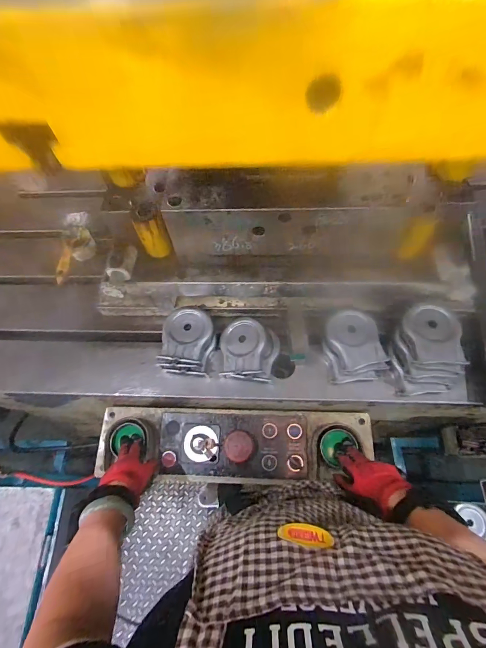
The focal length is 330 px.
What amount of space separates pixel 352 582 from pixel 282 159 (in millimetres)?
322

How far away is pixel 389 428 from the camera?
1.013 meters

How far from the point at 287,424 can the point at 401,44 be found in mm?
598

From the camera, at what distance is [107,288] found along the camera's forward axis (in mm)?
582

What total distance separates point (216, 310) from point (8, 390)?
43.2 centimetres

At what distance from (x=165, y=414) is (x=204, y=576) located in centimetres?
45.8

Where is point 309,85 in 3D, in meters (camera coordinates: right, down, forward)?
(0.042, -0.151, 0.209)

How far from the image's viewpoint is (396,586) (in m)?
0.233

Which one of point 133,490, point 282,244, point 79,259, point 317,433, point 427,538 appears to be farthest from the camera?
point 79,259

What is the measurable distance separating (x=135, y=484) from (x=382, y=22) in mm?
575

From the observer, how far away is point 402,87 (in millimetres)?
207

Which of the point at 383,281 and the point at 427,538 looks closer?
the point at 427,538

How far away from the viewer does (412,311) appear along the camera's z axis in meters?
0.612

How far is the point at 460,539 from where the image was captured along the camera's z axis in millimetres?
404

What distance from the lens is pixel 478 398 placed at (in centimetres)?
62.7

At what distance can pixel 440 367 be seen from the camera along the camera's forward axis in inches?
22.75

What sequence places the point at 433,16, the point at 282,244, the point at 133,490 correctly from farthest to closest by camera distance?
the point at 282,244 → the point at 133,490 → the point at 433,16

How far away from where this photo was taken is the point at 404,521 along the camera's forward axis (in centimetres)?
44.2

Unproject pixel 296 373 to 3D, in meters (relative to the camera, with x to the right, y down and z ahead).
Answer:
(0.106, 0.099, 0.656)

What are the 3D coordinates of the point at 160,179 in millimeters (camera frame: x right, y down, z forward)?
(-158, -276, 628)

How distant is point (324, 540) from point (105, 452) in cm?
51.3

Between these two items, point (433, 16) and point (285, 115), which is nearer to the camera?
point (433, 16)

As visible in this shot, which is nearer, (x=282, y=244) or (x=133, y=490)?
(x=133, y=490)
